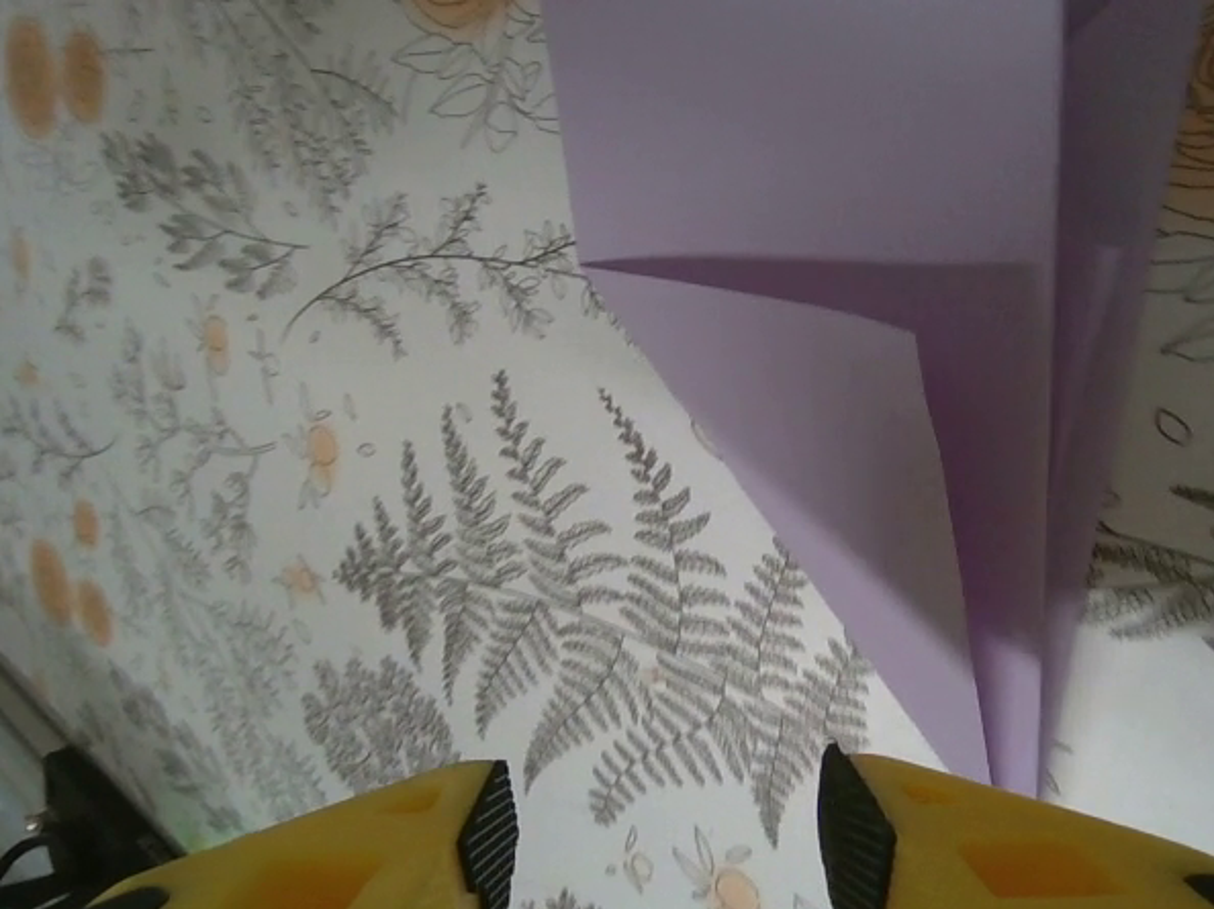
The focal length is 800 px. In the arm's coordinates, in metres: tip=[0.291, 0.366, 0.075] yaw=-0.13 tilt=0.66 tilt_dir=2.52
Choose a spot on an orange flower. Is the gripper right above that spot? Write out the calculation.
Orange flower: at (52, 587)
Where the gripper would land: (855, 647)
Gap right in the picture ~ -0.365 m
Gap up in the picture ~ -0.040 m, ignoring height (the point only appears above the landing spot because of the viewpoint)
Picture right, in the arm's axes = (cos(yaw), sin(yaw)) = (cos(-0.13), sin(-0.13)) = (0.992, -0.130)
Picture up, in the arm's axes = (-sin(yaw), cos(yaw)) = (0.130, 0.992)
Move = gap right * picture right + gap up * picture up = -0.365 * (0.992, -0.130) + (-0.040) * (0.130, 0.992) = (-0.367, 0.008) m
New position = tip + move = (0.291, 0.366) + (-0.367, 0.008) = (-0.076, 0.374) m
Distance to move = sqrt((-0.367)**2 + 0.008**2) = 0.367 m
Lined up (within 0.02 m)? 0.367 >= 0.02, so no
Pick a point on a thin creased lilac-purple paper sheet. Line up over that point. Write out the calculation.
Thin creased lilac-purple paper sheet: at (810, 182)
Where the gripper would land: (855, 647)
Gap right in the picture ~ -0.006 m
Gap up in the picture ~ 0.079 m
Picture right, in the arm's axes = (cos(yaw), sin(yaw)) = (cos(-0.13), sin(-0.13)) = (0.992, -0.130)
Picture up, in the arm's axes = (-sin(yaw), cos(yaw)) = (0.130, 0.992)
Move = gap right * picture right + gap up * picture up = -0.006 * (0.992, -0.130) + 0.079 * (0.130, 0.992) = (0.004, 0.079) m
New position = tip + move = (0.291, 0.366) + (0.004, 0.079) = (0.295, 0.445) m
Distance to move = sqrt(0.004**2 + 0.079**2) = 0.079 m
Lined up to begin with (within 0.02 m)? 0.079 >= 0.02, so no
